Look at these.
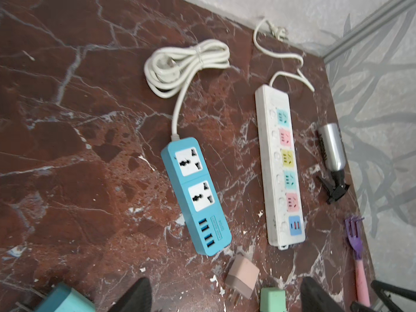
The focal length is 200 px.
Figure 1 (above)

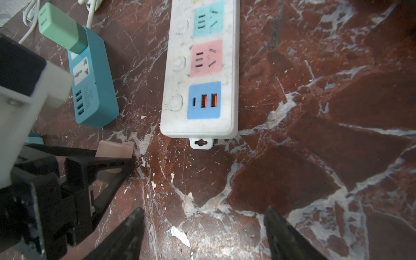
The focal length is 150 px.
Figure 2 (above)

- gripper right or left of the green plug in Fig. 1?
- Left.
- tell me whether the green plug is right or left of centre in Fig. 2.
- Left.
